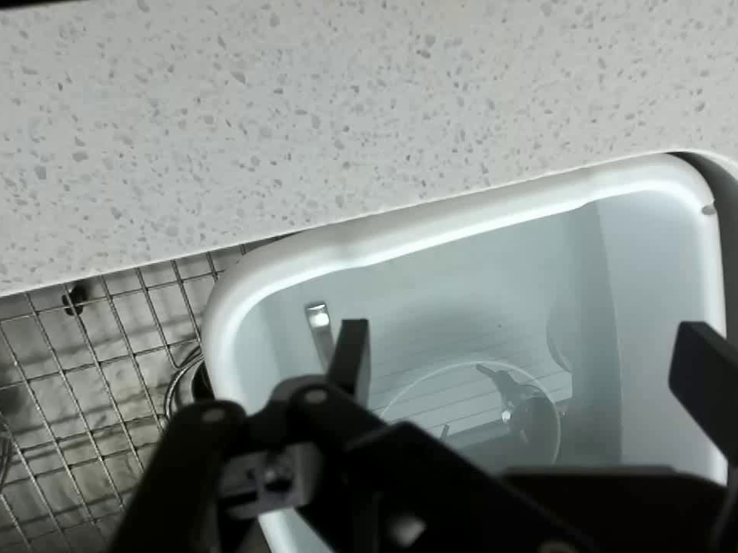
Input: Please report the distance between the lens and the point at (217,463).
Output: 9.6 cm
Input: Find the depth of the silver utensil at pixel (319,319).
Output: 47.5 cm
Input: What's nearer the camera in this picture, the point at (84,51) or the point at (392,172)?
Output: the point at (84,51)
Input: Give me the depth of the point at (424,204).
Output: 25.8 cm
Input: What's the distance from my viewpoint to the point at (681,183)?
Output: 28.4 cm
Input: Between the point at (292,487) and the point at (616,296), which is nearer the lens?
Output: the point at (292,487)
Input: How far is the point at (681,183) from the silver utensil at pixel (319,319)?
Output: 29.2 cm
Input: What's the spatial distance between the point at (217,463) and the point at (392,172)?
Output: 17.3 cm
